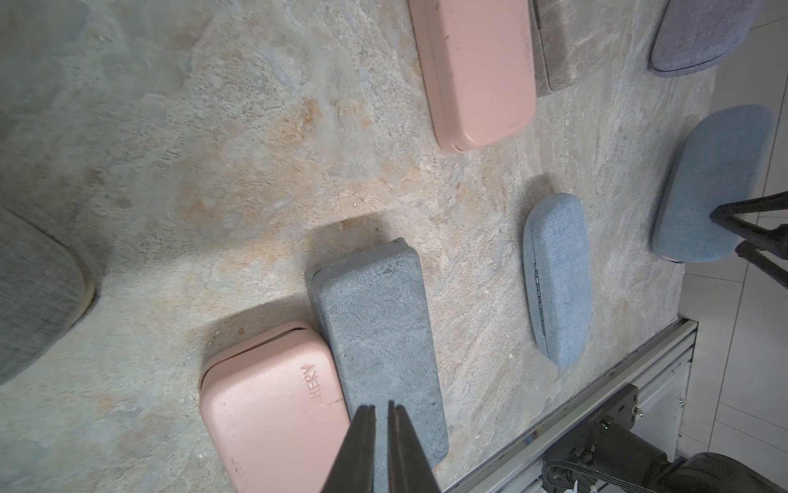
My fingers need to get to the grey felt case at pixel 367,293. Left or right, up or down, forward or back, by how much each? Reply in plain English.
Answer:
Head 9 mm to the left, 2 mm up and 67 mm forward.
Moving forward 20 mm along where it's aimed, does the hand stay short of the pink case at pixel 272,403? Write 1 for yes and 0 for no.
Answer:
1
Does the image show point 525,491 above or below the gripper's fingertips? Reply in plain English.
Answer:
In the image, point 525,491 is below the gripper's fingertips.
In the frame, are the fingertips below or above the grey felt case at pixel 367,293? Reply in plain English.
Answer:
The fingertips appear below the grey felt case at pixel 367,293 in the frame.
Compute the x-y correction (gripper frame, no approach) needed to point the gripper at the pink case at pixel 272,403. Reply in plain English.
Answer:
The sideways and vertical offset from the gripper's axis to the pink case at pixel 272,403 is 58 mm to the left and 41 mm down.
